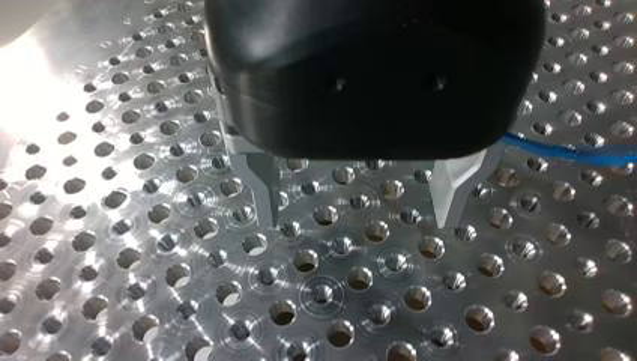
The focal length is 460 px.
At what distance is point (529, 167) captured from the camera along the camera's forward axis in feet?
0.606

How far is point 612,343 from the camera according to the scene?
0.141 m

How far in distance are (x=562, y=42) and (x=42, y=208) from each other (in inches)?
9.59

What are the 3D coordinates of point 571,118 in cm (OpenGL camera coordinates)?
(10.6, 3.3, -19.5)

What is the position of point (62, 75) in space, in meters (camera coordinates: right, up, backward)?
(-0.128, 0.058, -0.224)

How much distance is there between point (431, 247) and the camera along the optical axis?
6.57 inches

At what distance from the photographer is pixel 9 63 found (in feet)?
0.758

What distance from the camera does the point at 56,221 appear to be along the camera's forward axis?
176 mm

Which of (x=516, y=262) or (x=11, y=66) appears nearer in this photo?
(x=516, y=262)

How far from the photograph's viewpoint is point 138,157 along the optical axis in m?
0.192

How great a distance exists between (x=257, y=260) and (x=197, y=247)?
0.076 feet

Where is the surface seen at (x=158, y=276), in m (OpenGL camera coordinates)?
(-0.058, -0.029, -0.161)

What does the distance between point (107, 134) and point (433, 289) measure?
0.151m

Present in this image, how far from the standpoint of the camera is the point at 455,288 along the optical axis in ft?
0.510

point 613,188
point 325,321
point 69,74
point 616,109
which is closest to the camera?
point 325,321

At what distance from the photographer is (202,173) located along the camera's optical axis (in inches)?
7.32

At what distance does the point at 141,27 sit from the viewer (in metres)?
0.243

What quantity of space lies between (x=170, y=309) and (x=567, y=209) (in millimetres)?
146

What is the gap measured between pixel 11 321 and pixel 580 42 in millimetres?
265

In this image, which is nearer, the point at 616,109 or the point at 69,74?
the point at 616,109

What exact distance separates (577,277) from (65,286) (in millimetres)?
176

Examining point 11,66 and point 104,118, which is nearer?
point 104,118

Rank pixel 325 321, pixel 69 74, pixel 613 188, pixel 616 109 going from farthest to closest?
pixel 69 74, pixel 616 109, pixel 613 188, pixel 325 321
